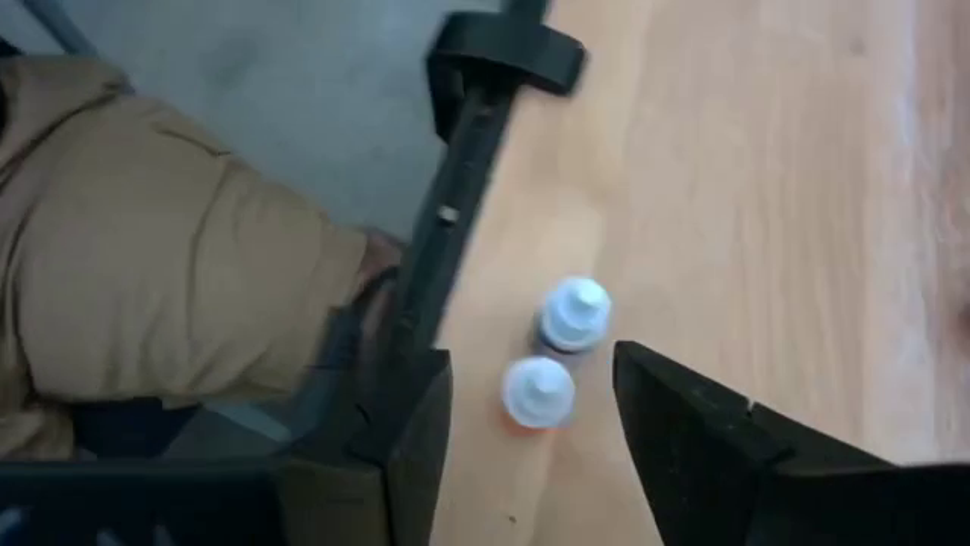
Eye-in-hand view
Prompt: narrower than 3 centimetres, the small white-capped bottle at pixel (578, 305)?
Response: Yes

